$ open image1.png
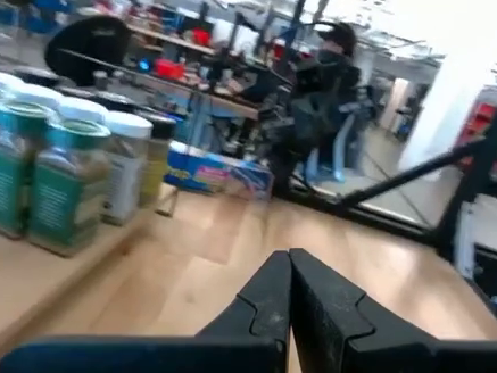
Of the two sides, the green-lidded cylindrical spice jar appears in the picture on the left.
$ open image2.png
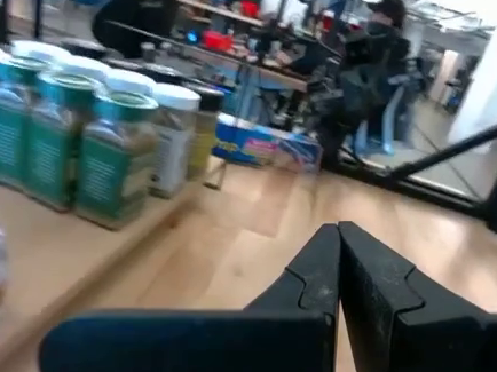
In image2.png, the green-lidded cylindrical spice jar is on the left.
